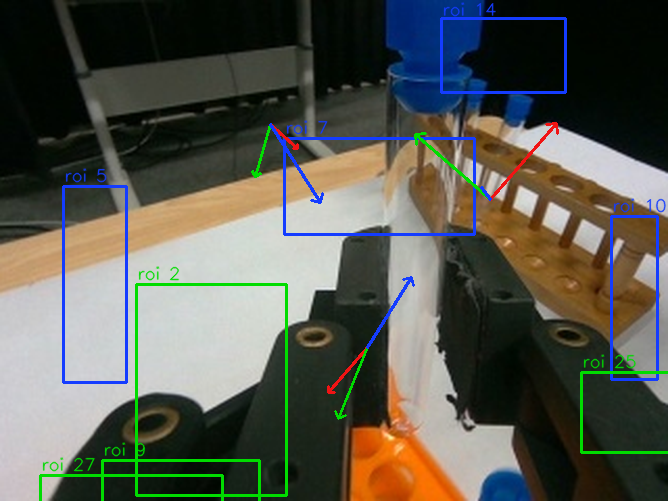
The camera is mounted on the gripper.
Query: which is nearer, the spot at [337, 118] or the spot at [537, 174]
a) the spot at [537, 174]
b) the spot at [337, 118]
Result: a) the spot at [537, 174]
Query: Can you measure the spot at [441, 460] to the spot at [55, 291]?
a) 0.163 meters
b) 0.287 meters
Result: b) 0.287 meters
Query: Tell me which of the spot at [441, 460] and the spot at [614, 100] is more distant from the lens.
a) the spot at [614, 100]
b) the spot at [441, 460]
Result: a) the spot at [614, 100]
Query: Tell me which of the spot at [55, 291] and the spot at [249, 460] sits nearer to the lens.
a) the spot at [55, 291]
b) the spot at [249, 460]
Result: b) the spot at [249, 460]
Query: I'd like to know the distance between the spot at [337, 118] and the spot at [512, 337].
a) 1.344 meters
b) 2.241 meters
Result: b) 2.241 meters
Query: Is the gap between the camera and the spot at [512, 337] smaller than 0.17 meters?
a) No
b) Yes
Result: b) Yes
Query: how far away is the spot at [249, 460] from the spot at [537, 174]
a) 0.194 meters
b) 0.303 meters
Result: b) 0.303 meters
